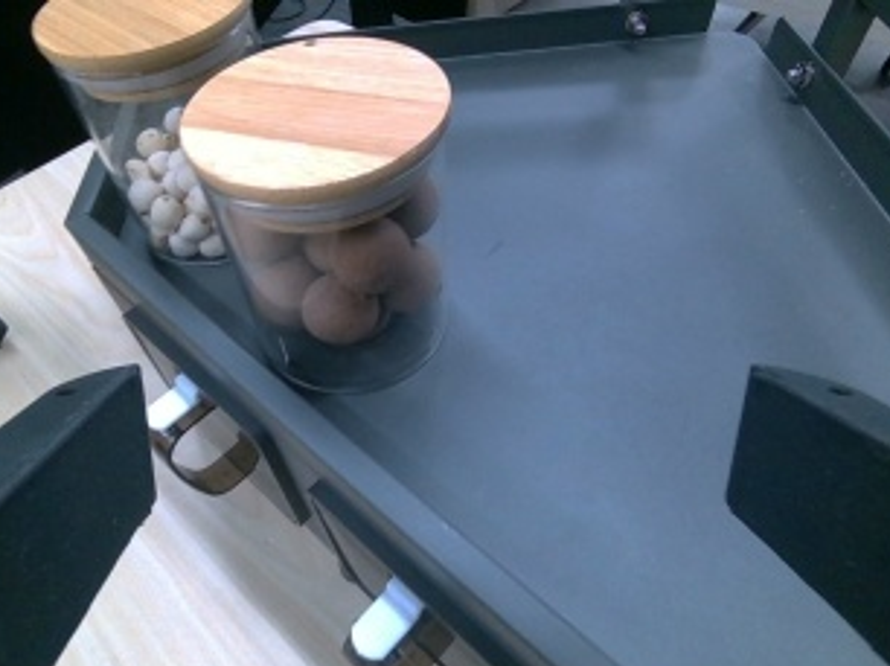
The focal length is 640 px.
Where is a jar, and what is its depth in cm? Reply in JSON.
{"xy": [312, 123], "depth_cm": 15.6}
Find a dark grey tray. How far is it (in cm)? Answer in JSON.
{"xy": [682, 251], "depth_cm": 22.9}
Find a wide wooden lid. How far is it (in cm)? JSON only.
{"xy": [103, 36], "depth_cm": 19.4}
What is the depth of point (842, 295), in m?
0.21
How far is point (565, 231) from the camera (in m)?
0.24
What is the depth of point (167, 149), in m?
0.21
